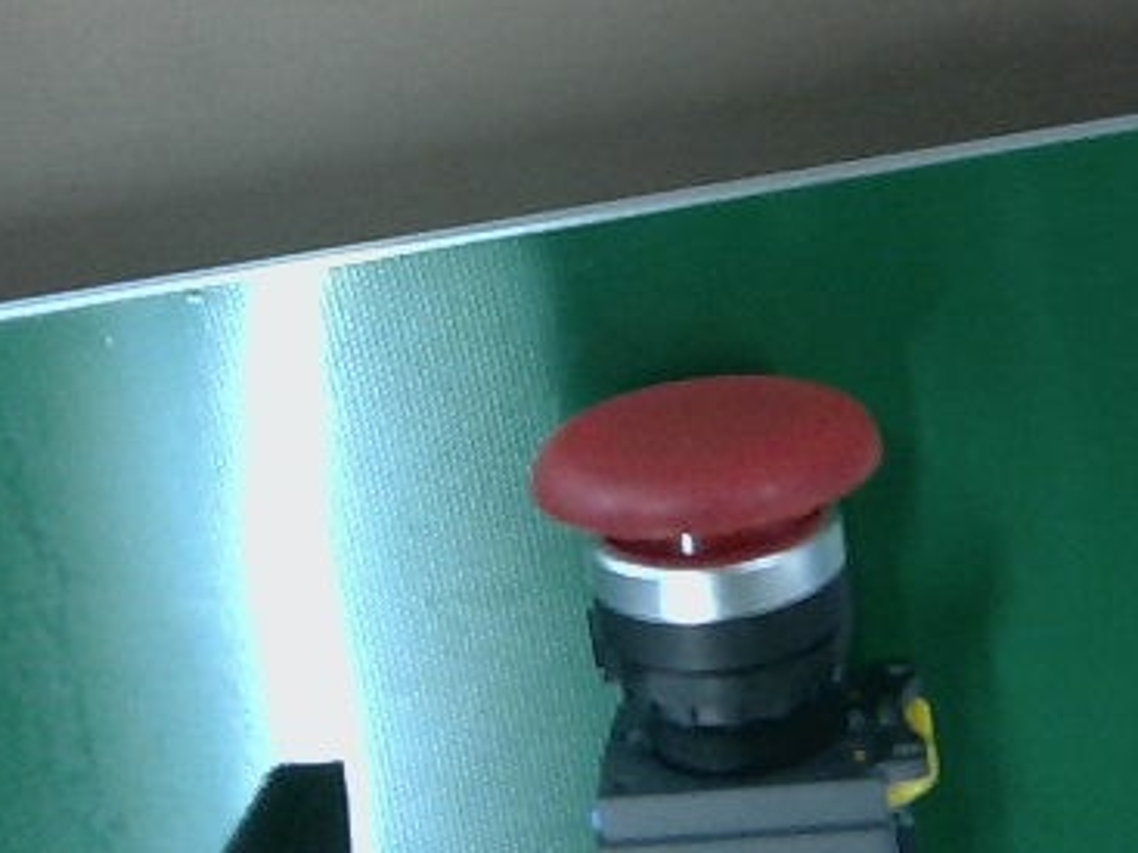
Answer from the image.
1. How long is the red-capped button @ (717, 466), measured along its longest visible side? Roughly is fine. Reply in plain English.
Physically, the red-capped button @ (717, 466) is about 4 centimeters in length.
